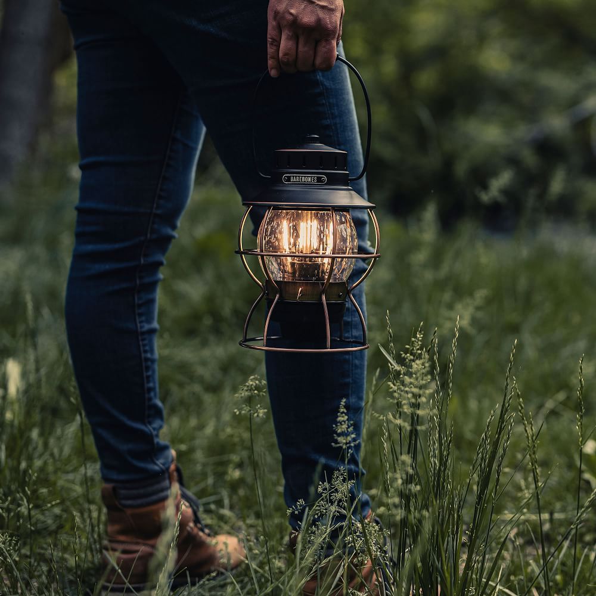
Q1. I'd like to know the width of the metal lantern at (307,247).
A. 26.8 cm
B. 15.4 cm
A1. B

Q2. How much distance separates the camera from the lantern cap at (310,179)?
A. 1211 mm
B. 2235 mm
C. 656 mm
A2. A

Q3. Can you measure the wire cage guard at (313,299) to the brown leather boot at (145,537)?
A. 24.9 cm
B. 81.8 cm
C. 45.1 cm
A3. C

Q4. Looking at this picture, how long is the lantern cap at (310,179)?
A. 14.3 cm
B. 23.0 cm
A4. A

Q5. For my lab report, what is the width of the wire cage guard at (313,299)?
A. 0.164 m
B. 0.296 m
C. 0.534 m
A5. A

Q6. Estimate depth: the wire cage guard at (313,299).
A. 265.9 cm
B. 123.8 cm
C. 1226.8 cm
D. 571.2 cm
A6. B

